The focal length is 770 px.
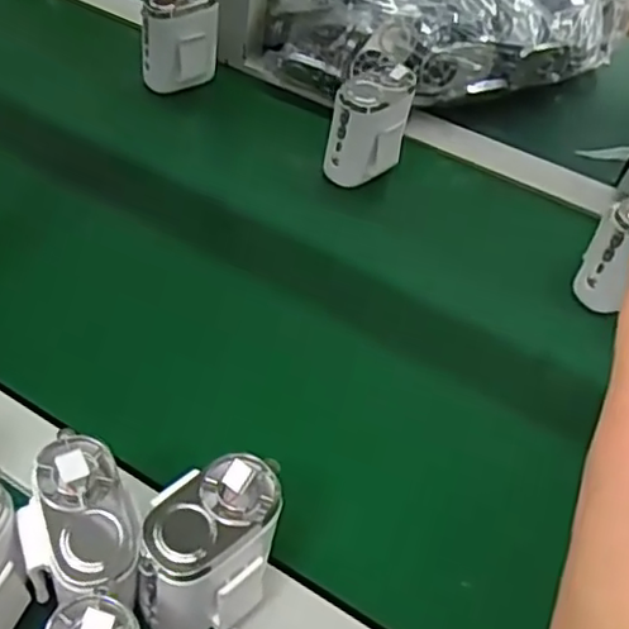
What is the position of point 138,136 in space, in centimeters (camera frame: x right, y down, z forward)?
(-16.6, -16.8, 71.0)

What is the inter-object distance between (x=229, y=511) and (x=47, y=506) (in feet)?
0.263

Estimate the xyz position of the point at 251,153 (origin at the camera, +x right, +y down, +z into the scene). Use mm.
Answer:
(-71, -179, 847)

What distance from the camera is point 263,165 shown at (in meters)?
0.865

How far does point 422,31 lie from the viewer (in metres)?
0.657

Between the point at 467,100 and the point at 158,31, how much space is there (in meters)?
0.285

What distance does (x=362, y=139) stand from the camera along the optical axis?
0.604 meters

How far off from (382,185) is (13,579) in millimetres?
445

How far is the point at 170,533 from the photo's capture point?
0.334 metres

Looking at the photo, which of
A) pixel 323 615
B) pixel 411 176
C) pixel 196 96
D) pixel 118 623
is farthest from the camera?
pixel 196 96

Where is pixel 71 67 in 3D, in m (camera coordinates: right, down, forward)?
(-0.202, -0.206, 0.620)

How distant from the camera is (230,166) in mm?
834

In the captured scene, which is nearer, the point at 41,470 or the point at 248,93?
the point at 41,470

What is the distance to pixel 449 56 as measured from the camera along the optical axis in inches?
26.37

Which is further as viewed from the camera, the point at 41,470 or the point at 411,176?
the point at 411,176

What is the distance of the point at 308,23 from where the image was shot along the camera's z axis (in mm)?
696

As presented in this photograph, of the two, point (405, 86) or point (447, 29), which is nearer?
point (405, 86)

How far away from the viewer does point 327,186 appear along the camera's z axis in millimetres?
657

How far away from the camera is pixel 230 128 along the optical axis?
808 millimetres

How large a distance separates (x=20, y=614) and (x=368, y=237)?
16.76 inches

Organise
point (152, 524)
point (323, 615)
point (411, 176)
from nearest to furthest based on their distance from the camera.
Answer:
point (152, 524), point (323, 615), point (411, 176)

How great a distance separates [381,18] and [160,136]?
0.771 feet

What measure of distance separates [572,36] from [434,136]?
6.97 inches
